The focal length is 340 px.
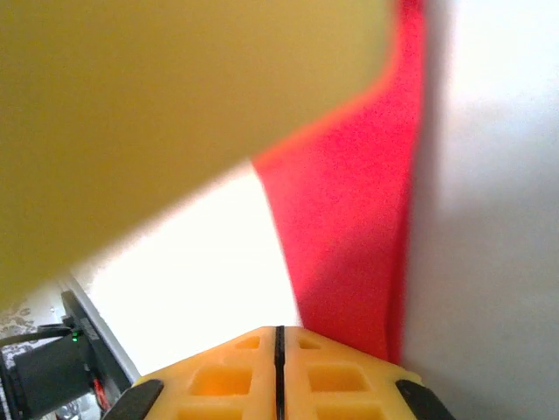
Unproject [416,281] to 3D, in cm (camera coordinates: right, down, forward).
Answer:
(2.6, 1.3, 6.5)

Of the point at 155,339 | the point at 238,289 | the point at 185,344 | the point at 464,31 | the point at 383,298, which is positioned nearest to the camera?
the point at 464,31

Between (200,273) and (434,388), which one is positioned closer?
(434,388)

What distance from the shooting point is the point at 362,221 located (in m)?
0.071

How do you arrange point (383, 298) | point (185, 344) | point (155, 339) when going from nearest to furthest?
point (383, 298) < point (185, 344) < point (155, 339)

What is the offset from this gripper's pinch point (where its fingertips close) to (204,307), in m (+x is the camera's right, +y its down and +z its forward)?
(-0.031, 0.002, 0.045)

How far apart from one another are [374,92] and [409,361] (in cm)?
5.4

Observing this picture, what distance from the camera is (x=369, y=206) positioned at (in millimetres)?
69

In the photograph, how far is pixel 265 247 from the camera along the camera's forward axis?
9.9 centimetres

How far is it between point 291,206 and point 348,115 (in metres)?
0.027

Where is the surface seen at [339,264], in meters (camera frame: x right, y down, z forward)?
(0.013, 0.011, 0.077)

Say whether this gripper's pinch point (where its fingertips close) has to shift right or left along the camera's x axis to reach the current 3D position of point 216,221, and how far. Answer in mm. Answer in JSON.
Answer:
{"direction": "left", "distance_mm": 22}

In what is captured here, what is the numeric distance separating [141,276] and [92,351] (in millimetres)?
201

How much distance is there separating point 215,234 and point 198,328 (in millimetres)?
53

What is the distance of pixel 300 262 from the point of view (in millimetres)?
86

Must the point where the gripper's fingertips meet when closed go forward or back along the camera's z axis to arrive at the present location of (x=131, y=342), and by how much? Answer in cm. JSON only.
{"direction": "forward", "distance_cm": 15.6}

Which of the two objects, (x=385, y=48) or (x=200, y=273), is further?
(x=200, y=273)

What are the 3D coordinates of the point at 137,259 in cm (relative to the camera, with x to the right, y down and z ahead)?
(-8.0, 2.6, 19.2)

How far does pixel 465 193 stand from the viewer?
2.17 inches

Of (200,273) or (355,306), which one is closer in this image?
(355,306)

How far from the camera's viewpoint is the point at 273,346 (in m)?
0.077

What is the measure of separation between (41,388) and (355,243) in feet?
1.203

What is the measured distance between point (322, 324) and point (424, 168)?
0.046 meters

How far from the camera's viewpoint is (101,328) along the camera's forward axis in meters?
0.332

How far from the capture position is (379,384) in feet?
0.202

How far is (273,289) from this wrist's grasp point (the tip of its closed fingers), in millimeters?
15

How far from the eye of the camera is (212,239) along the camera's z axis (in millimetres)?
121
